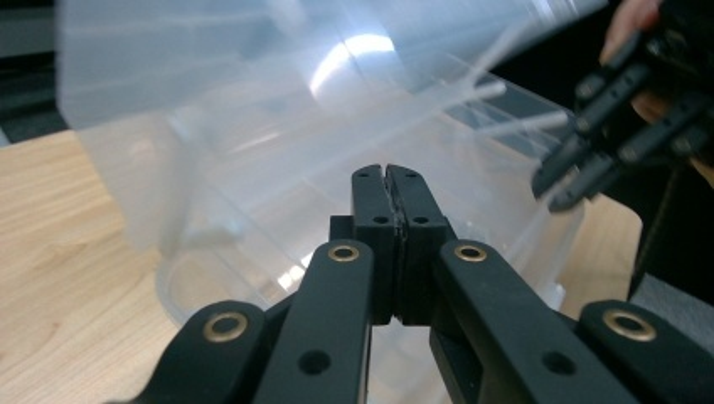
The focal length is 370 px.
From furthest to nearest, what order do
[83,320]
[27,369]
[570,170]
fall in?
[83,320], [27,369], [570,170]

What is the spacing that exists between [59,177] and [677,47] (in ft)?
1.695

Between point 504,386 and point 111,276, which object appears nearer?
point 504,386

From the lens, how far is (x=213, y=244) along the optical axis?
1.126 ft

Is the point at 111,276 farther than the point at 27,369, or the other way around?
the point at 111,276

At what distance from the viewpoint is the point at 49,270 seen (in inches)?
11.71

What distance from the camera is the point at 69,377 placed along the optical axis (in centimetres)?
24.4

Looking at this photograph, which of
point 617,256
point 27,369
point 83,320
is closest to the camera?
point 27,369

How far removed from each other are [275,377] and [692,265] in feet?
5.306

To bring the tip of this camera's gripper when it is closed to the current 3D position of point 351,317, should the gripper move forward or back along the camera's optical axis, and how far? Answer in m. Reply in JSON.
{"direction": "back", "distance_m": 0.048}

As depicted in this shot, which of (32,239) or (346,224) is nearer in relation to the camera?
(346,224)

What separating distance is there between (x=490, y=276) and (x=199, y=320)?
5.3 cm

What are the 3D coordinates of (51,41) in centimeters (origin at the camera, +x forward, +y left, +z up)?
(136.9, 115.4, 60.7)

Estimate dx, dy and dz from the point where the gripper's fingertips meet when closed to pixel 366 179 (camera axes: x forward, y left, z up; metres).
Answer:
(0.010, 0.002, 0.003)

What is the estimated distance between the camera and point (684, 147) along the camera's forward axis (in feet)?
0.612

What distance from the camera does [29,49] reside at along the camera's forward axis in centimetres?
133.6

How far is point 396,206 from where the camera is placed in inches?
3.92

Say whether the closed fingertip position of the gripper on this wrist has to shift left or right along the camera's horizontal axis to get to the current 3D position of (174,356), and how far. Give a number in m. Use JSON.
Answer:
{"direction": "left", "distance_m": 0.032}

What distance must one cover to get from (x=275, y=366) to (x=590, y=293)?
0.433m

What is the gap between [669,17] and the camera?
7.93 inches

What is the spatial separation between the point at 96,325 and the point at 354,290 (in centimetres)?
29.2

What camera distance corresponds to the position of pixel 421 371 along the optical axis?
29.1 cm

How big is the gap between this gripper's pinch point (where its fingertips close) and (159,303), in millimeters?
263

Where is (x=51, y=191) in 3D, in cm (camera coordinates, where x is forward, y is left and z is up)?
(35.8, 30.2, 1.1)

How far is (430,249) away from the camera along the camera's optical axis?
3.35 inches

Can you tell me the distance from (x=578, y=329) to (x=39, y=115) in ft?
6.381

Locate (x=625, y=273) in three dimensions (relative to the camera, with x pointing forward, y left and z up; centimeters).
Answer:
(42.3, -31.3, -8.3)
